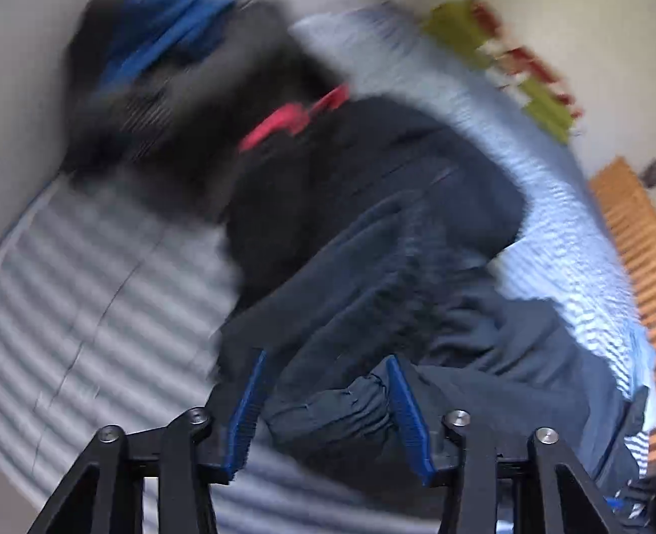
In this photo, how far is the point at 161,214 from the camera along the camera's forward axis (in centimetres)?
25.4

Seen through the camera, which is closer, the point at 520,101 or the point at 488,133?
the point at 488,133

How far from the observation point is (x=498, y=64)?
1.07m

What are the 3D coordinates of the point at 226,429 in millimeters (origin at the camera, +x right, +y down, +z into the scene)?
(-26, 41, 68)

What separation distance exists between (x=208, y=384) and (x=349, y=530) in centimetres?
17.3

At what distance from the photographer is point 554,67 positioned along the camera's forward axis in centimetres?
112.9

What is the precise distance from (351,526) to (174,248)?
0.29 metres

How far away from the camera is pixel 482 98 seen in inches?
33.30

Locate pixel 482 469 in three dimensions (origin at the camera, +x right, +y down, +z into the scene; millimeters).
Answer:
(34, 43, 51)

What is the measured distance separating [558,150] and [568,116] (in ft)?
0.82

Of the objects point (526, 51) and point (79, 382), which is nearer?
point (79, 382)

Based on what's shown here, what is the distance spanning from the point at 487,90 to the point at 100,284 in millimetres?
1327

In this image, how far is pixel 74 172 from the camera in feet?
0.72

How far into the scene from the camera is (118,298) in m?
0.21

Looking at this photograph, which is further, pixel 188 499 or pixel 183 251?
pixel 183 251

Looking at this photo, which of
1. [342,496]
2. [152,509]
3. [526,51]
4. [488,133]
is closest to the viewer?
[152,509]

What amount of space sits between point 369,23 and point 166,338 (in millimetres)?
1082

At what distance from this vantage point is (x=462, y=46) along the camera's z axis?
1.07 m

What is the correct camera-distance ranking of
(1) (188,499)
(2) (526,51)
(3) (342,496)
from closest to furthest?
(1) (188,499) < (3) (342,496) < (2) (526,51)

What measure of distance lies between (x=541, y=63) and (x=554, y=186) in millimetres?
850

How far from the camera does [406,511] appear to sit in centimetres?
21.2

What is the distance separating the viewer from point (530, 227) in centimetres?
51.5

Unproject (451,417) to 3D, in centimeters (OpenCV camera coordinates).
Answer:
(3.3, 3.9, 7.0)
